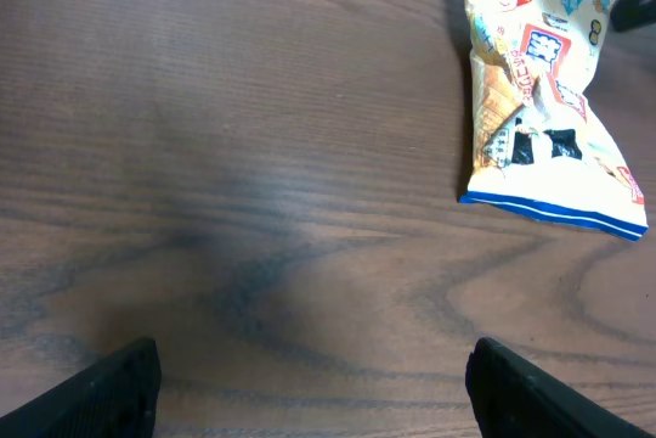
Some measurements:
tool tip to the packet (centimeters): 23.0
